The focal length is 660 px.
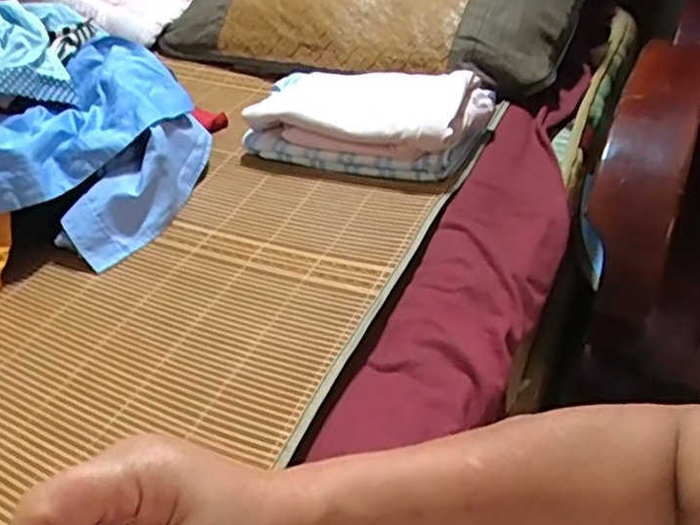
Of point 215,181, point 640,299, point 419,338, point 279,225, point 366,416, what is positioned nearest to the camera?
point 366,416

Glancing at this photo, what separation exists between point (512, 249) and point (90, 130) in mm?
470

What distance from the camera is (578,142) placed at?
0.790 meters

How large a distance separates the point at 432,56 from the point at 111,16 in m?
0.614

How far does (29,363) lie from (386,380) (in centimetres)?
32.1

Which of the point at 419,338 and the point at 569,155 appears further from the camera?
the point at 569,155

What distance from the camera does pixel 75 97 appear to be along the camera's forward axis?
757 millimetres

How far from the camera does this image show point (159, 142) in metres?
0.724

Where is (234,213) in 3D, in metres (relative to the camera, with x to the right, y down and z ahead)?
(-0.131, -0.056, 0.733)

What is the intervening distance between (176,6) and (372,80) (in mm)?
478

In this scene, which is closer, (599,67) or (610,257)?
(610,257)

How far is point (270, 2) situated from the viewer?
3.282 ft

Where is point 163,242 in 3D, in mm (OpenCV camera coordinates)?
(-204, -22, 706)

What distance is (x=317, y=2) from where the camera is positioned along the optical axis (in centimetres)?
96.3

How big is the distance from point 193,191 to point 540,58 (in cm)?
46.1

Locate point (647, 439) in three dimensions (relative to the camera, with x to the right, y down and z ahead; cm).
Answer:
(15.4, 9.2, 35.6)

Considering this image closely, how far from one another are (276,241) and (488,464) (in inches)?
15.54

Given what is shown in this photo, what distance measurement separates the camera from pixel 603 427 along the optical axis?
365 millimetres

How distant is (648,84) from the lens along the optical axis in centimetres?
64.7

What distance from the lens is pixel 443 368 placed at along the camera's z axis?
55.6 cm

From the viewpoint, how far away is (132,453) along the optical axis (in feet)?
0.906

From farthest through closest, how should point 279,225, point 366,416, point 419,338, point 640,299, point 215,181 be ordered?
point 215,181, point 279,225, point 640,299, point 419,338, point 366,416

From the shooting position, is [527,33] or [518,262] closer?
[518,262]
